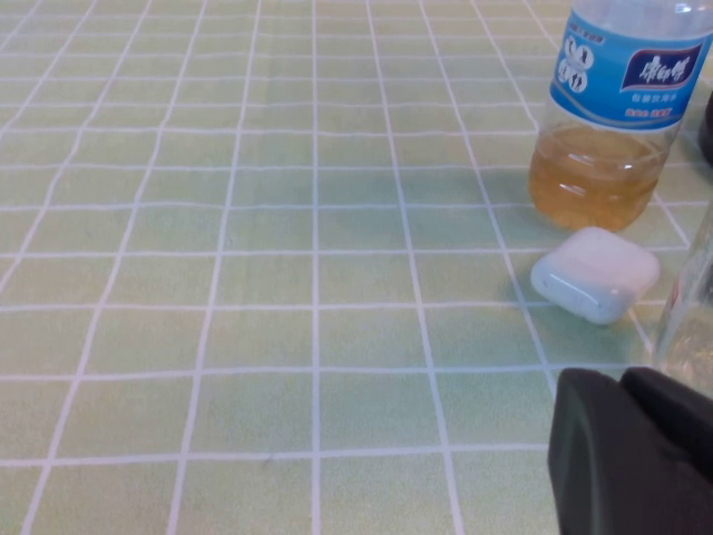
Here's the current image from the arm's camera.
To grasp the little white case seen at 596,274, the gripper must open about 4.1 centimetres.
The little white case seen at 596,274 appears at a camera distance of 30.0 centimetres.
